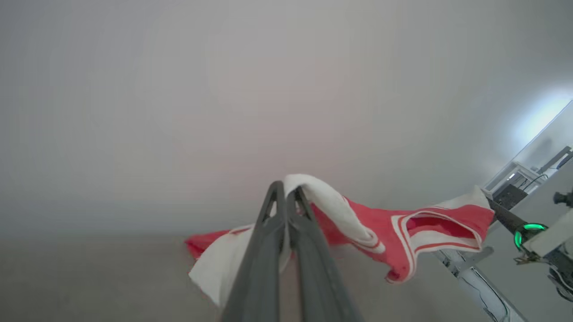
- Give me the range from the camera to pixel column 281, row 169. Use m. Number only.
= 0.419
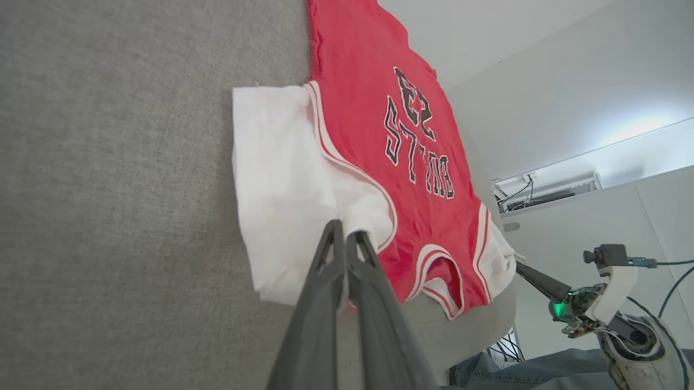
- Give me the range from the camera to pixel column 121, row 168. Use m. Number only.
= 0.116
